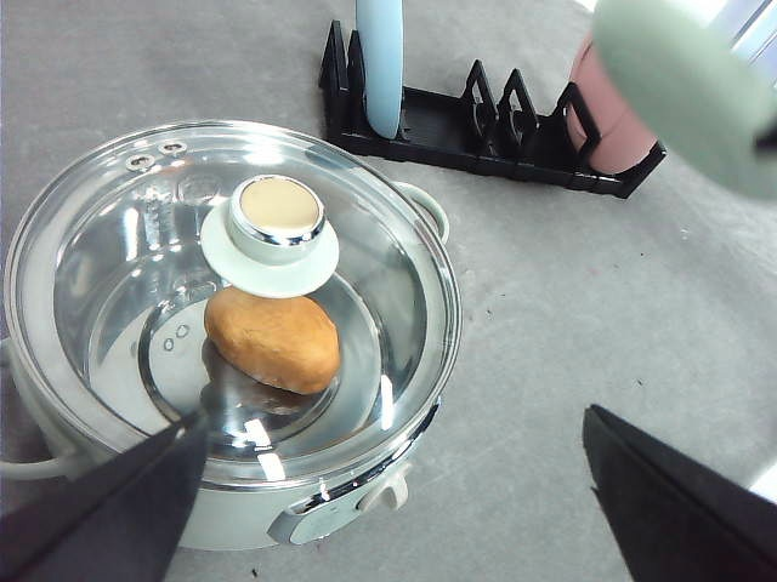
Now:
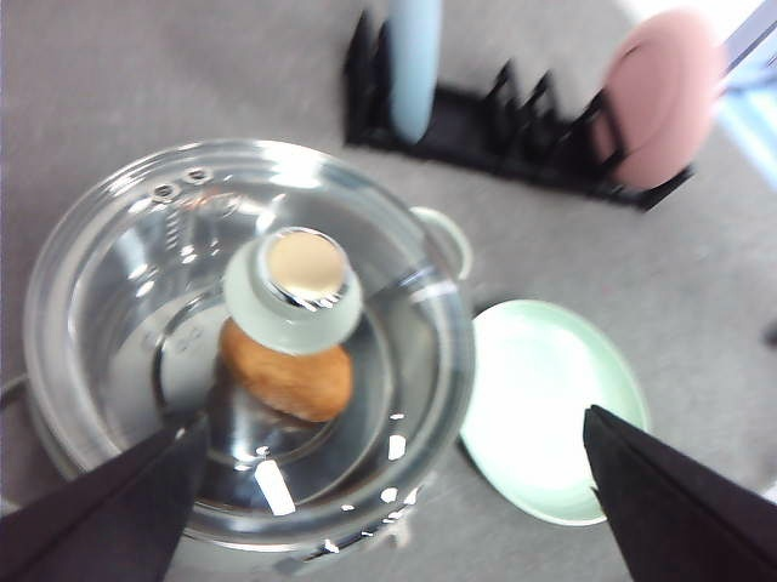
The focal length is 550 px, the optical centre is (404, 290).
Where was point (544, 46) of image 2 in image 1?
[512, 56]
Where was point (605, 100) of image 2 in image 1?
[573, 92]
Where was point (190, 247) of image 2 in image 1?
[173, 236]
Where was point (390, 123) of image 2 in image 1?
[365, 122]
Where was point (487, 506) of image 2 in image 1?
[492, 482]
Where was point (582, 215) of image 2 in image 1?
[563, 204]
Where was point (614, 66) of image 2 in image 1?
[579, 60]
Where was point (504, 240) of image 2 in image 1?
[488, 230]
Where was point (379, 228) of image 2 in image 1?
[358, 201]
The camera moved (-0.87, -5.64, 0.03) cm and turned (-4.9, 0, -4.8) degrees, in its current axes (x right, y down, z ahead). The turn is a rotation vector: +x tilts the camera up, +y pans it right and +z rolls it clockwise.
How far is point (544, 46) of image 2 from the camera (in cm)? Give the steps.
Match in image 1: (512, 56)
Lens distortion: small
Without the rotation = (512, 56) rotated by (4.9, 0, 4.8) degrees = (538, 9)
Parallax in y = 9 - 46 = -37 px
Pixels from centre = 9 - 290 = -281 px
Depth = (focal length * move down - pixels from centre * move ahead) / parallax = (550 * (-5.64) - (-281) * 0.03) / (-37) = (-3102 - (-8.43)) / (-37) = -3093.57 / (-37) = 83.6 cm
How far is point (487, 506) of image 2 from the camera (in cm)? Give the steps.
Match in image 1: (492, 482)
Lens distortion: small
Without the rotation = (492, 482) rotated by (4.9, 0, 4.8) degrees = (476, 437)
Parallax in y = 437 - 506 = -69 px
Pixels from centre = 437 - 290 = 147 px
Depth = (focal length * move down - pixels from centre * move ahead) / parallax = (550 * (-5.64) - 147 * 0.03) / (-69) = (-3102 - 4.41) / (-69) = -3106.41 / (-69) = 45.0 cm
